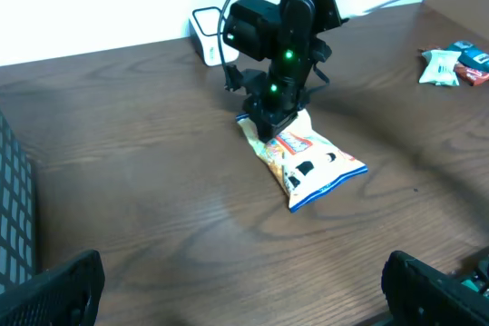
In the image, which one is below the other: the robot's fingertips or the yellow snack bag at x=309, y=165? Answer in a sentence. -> In the image, the robot's fingertips are below the yellow snack bag at x=309, y=165.
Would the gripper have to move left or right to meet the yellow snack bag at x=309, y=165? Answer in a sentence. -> Aligning the TCP with the yellow snack bag at x=309, y=165 requires a shift to the right.
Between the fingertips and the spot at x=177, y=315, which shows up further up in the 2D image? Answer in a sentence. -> The fingertips are further up in the 2D image.
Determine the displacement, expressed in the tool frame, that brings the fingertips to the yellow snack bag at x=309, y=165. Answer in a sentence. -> Move the gripper 11.0 cm to the right, 14.2 cm down and 35.5 cm forward.
